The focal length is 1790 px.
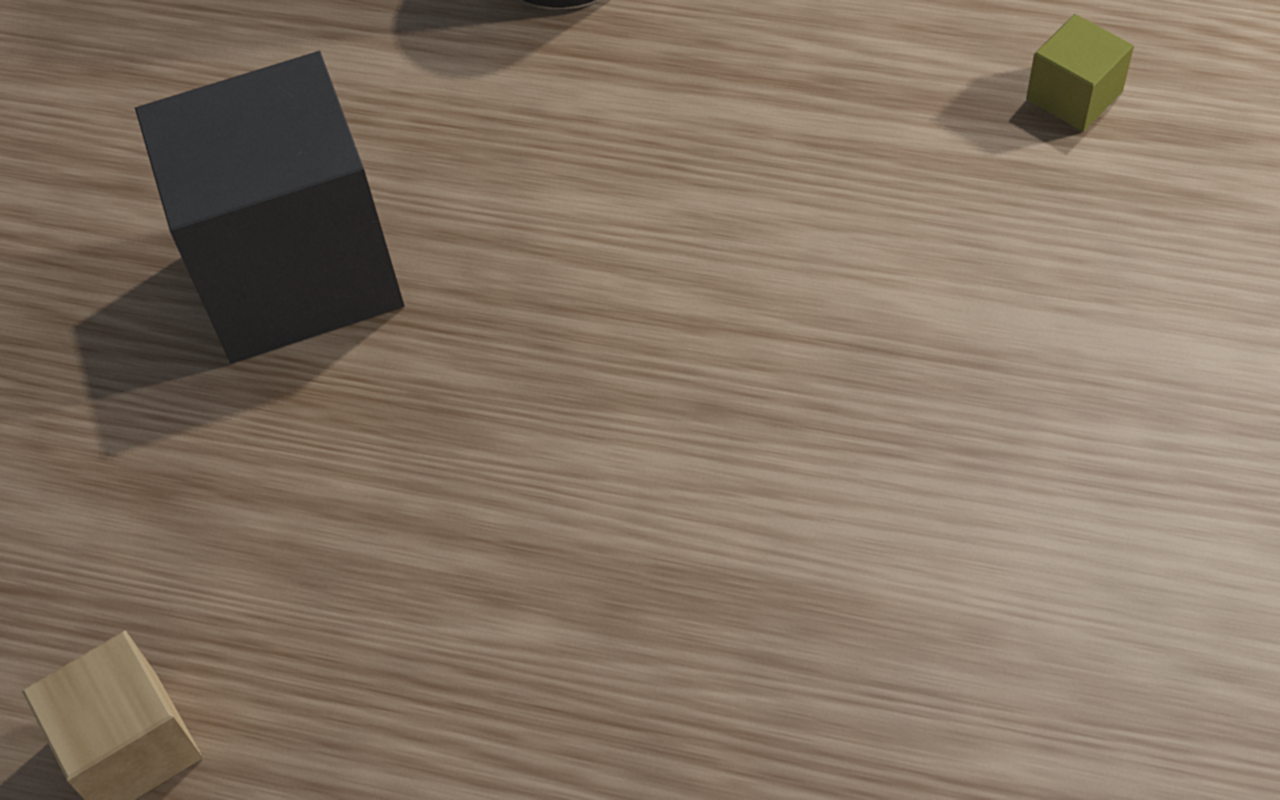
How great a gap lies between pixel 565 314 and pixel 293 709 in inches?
8.35

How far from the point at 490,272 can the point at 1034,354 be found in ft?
0.801

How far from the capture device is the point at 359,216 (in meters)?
0.747

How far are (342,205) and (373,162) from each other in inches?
4.74

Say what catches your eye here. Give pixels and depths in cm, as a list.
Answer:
- box (270, 206): 72.3 cm

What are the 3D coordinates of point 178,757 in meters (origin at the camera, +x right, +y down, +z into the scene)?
(-0.176, 0.136, 0.683)

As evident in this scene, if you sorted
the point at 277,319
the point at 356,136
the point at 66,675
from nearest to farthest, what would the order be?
the point at 66,675, the point at 277,319, the point at 356,136

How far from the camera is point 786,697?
2.276ft

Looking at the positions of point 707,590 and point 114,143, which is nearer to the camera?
point 707,590

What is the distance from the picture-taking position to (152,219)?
0.843 m

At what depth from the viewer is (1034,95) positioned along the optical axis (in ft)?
2.762

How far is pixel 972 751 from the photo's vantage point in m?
0.677

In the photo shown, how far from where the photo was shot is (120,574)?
0.741m

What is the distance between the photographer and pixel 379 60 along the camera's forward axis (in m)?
0.889

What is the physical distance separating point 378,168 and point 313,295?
0.328ft

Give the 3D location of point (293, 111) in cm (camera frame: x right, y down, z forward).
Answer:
(-14.4, -12.0, 74.3)

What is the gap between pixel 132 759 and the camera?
664mm

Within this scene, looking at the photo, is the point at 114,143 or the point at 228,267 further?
the point at 114,143
